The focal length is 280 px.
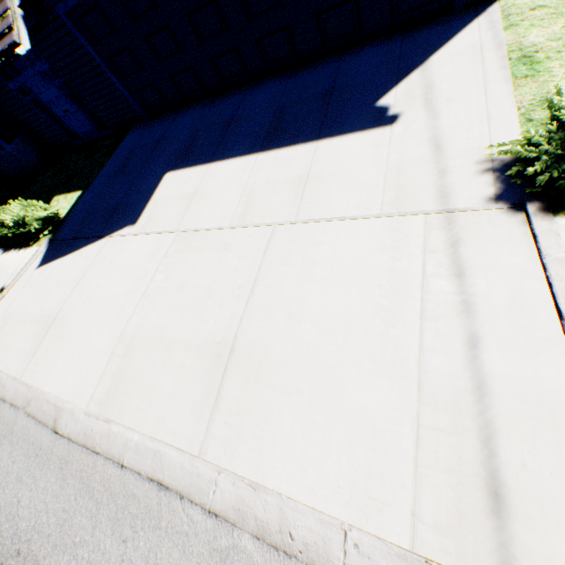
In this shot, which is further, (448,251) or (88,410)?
(88,410)

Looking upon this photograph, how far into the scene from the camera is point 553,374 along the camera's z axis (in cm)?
225

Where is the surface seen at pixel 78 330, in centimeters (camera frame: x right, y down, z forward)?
(-361, 85, 500)

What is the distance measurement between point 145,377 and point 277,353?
1985 millimetres

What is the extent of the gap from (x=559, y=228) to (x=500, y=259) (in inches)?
22.3

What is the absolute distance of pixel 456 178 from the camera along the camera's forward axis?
357 centimetres

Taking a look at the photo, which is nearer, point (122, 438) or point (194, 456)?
point (194, 456)

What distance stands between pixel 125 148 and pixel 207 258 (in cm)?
671

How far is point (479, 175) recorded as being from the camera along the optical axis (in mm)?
3465

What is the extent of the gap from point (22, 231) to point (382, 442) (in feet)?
31.9

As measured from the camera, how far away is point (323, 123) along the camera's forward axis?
531 cm

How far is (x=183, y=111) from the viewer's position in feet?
27.8

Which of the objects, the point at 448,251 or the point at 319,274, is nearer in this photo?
the point at 448,251

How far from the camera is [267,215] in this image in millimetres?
4629

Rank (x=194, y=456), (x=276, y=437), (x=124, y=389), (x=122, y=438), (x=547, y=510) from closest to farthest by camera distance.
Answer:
1. (x=547, y=510)
2. (x=276, y=437)
3. (x=194, y=456)
4. (x=122, y=438)
5. (x=124, y=389)

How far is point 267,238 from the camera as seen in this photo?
4359 millimetres

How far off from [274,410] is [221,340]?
1.15m

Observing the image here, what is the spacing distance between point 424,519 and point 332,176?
4.22 m

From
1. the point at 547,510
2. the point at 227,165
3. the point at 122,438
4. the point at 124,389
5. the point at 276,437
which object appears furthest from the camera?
the point at 227,165

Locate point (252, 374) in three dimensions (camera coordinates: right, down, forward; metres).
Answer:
(-0.34, 1.07, 3.27)

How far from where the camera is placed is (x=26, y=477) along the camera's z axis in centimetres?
388

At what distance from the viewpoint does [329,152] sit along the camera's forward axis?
190 inches

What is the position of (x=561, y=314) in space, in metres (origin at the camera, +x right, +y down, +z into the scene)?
(2.37, 0.27, 2.39)
